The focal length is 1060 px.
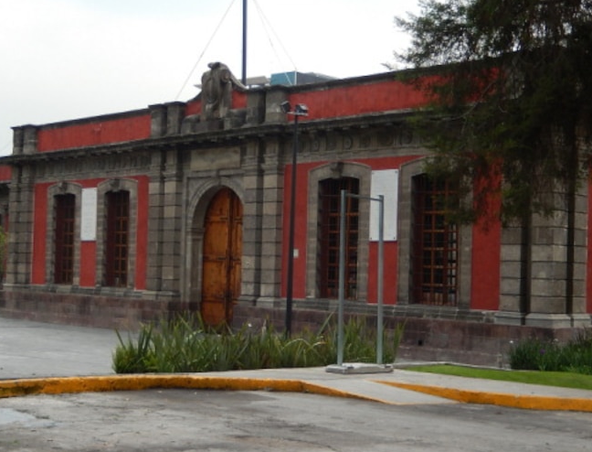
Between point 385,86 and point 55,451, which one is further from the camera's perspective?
point 385,86

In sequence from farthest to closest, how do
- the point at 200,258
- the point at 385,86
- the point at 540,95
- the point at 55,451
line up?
the point at 200,258
the point at 385,86
the point at 540,95
the point at 55,451

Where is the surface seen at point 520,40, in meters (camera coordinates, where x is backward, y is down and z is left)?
(-14.82, -2.58, -3.12)

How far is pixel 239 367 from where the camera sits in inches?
618

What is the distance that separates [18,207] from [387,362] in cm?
2008

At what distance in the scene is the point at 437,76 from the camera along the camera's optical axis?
56.1 ft

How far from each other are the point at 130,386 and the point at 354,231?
453 inches

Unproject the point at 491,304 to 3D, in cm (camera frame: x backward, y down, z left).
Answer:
(-2076, 152, -381)

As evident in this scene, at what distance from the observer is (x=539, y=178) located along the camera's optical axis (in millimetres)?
15015

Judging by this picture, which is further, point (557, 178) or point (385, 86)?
point (385, 86)

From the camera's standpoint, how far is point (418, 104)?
65.6 feet

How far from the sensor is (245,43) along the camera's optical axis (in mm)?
45924

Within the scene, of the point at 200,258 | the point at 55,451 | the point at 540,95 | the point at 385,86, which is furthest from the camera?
the point at 200,258

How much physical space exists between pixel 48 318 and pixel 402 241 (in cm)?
1410

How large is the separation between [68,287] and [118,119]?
5.38 m

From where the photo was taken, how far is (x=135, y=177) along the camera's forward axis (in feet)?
97.5

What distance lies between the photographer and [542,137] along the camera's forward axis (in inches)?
586

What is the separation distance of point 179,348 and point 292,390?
250 centimetres

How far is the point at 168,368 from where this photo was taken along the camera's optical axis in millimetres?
14892

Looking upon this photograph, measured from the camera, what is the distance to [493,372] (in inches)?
636

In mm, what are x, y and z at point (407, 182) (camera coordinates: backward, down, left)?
(-22308, -911, -2329)

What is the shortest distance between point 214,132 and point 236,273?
3.73 metres

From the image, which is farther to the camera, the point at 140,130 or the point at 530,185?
the point at 140,130
